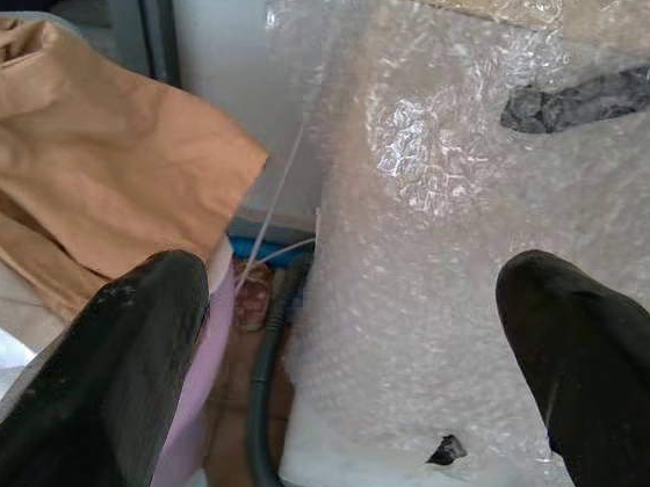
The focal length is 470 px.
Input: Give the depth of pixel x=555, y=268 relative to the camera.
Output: 8.7 centimetres
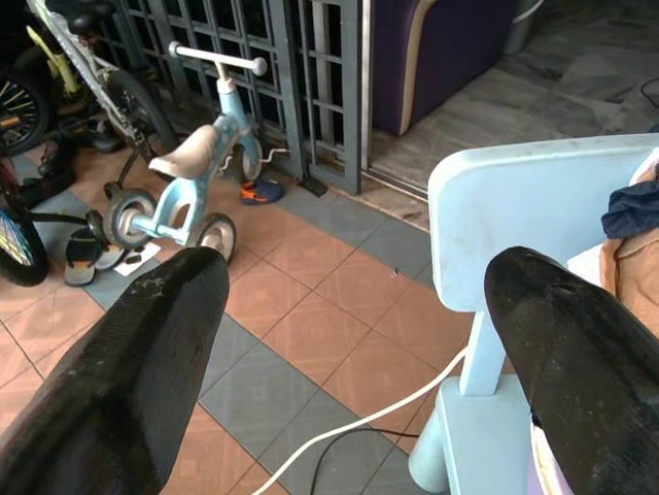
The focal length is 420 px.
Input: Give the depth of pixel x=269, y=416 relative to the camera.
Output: 91.9 centimetres
